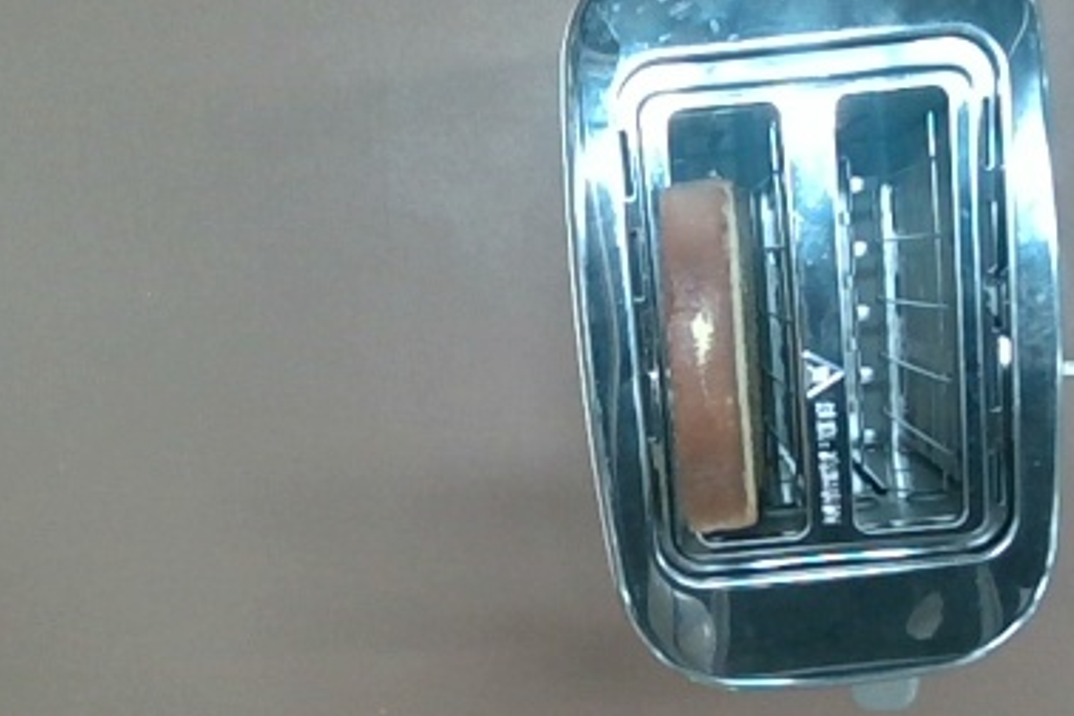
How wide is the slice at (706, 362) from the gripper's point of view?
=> 0.9 inches wide.
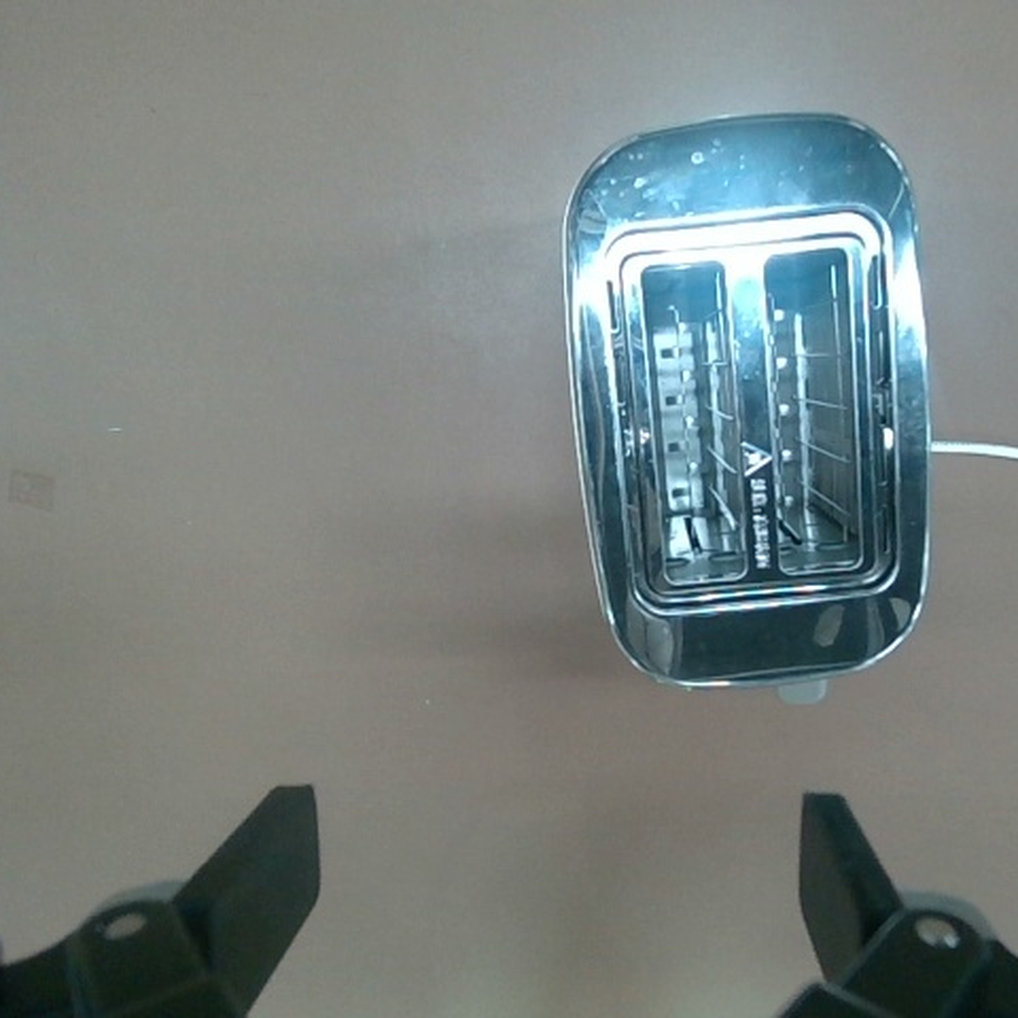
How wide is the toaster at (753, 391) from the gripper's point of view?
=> 6.1 inches wide.
